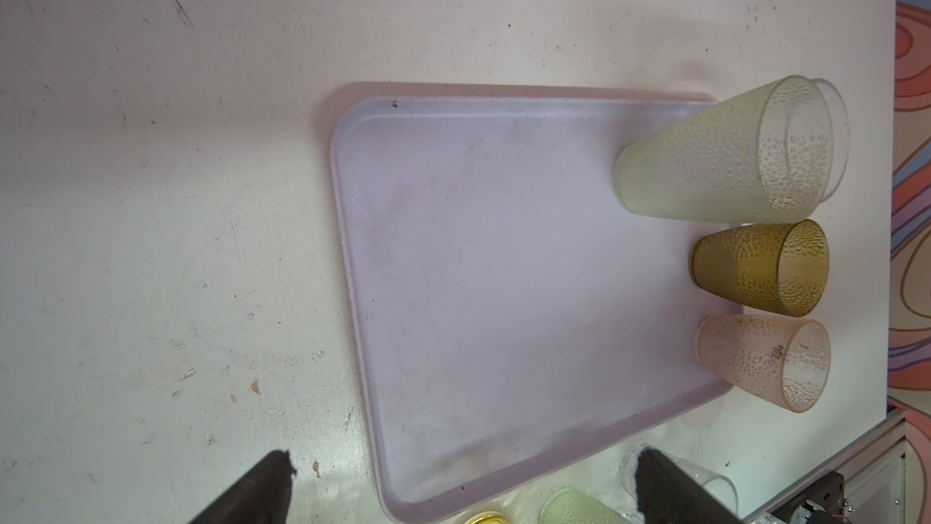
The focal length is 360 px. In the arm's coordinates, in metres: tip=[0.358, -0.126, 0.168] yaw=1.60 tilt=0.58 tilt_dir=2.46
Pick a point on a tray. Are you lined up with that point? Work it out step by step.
Tray: at (529, 308)
Where the gripper would land: (370, 344)
Offset right in the picture ≈ 0.122 m
Offset up in the picture ≈ 0.016 m
Picture right, in the arm's axes = (cos(yaw), sin(yaw)) = (cos(1.60), sin(1.60)) = (-0.029, 1.000)
Picture up, in the arm's axes = (-sin(yaw), cos(yaw)) = (-1.000, -0.029)
Move = offset right × picture right + offset up × picture up = 0.122 × (-0.029, 1.000) + 0.016 × (-1.000, -0.029) = (-0.020, 0.122) m
Target = tip + move = (0.358, -0.126) + (-0.020, 0.122) = (0.338, -0.004) m
Distance to move = √((-0.020)² + 0.122²) = 0.124 m
Lined up (within 0.02 m)? 0.124 ≥ 0.02, so no
